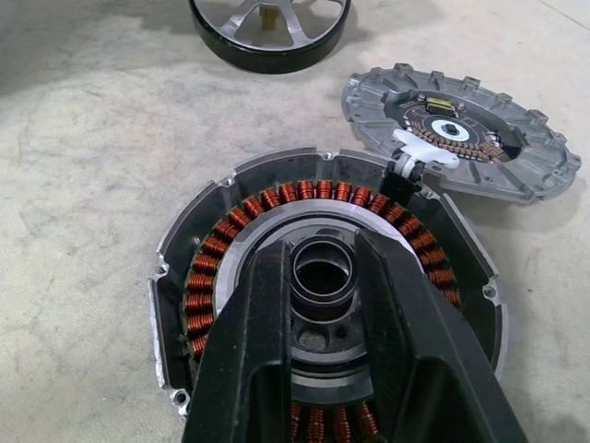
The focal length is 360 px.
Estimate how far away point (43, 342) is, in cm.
11.0
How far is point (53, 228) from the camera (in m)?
0.13
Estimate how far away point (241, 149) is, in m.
0.15
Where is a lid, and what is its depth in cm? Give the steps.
Pixel: (514, 161)
Opposite edges: (346, 88), (572, 178)
Size in the image = sqrt((572 - 346)**2 + (178 - 88)**2) = 243 px
True size ~ 9.1 cm
Distance from the camera = focal length * true size / size in the image = 360 * 9.1 / 243 = 13.5 cm
